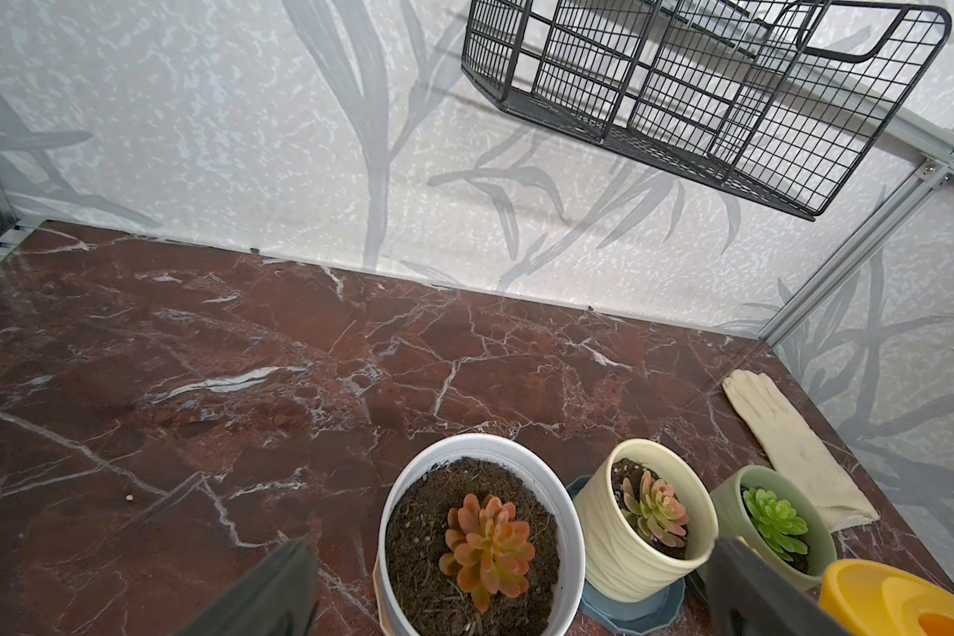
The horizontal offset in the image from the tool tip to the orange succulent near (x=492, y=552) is 10 mm to the left.
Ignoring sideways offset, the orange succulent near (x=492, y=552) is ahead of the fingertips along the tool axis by 104 mm.
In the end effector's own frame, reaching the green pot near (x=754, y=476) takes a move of 250 mm to the right, 223 mm down and 243 mm forward.
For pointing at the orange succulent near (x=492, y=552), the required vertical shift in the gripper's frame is down.
